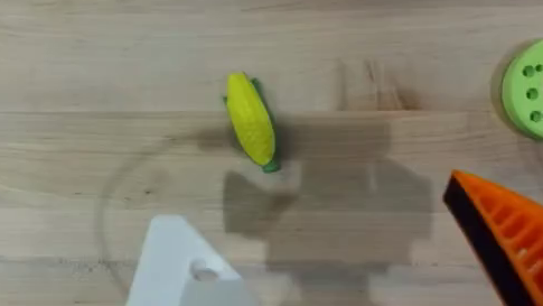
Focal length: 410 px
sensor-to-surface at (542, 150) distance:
373 mm
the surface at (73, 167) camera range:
381 mm
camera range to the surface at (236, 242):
376 mm
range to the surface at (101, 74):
384 mm
